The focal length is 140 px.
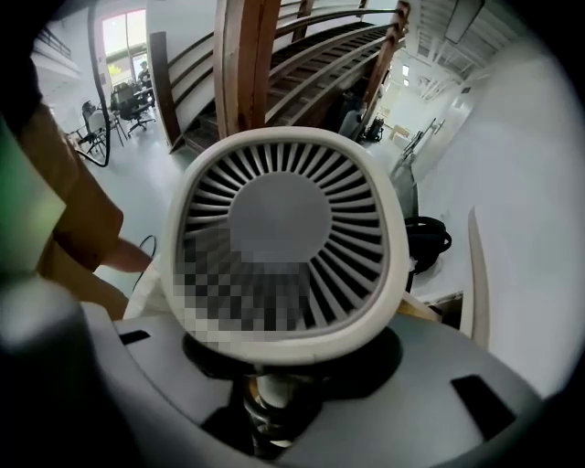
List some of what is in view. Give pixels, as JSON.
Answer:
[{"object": "hair dryer", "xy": [283, 248]}]

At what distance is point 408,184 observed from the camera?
1740mm

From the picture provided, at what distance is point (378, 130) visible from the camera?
2.15m
